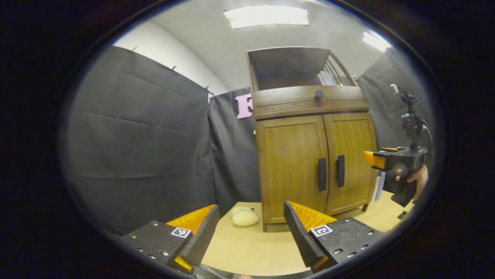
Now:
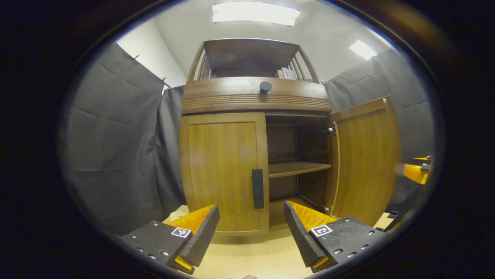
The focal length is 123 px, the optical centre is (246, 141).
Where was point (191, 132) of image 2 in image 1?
[267, 134]
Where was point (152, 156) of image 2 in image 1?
[208, 159]
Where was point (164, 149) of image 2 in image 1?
[221, 152]
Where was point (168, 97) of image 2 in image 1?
[216, 104]
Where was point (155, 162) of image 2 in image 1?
[211, 164]
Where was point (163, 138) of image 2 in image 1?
[218, 142]
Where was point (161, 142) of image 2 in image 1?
[217, 146]
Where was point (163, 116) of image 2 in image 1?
[217, 123]
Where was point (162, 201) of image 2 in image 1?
[217, 200]
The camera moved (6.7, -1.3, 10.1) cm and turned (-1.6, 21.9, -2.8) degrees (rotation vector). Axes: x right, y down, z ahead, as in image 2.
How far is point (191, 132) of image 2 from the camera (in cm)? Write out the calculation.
In image 1: (267, 134)
Lens distortion: small
With the camera's turn undone = (267, 134) rotated by (1.6, -21.9, 2.8) degrees = (220, 130)
Shift in x = 220 - 191 = 29 px
Pixels from centre = 220 - 246 = -26 px
Depth = (focal length × move right - pixels from centre × move ahead) / shift = (123 × 6.7 - (-26) × 10.1) / 29 = (824.1 - (-262.6)) / 29 = 1086.7 / 29 = 37.5 cm
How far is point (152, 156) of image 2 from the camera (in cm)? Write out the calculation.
In image 1: (208, 159)
Lens distortion: too large to triangulate
Depth by eye ≈ 97.0 cm
